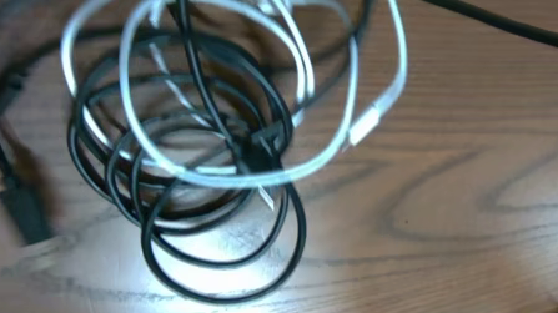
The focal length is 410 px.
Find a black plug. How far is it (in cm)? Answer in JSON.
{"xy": [20, 200], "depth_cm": 19.7}
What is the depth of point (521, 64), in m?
0.291
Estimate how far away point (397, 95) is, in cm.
26.1
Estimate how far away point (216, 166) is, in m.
0.231
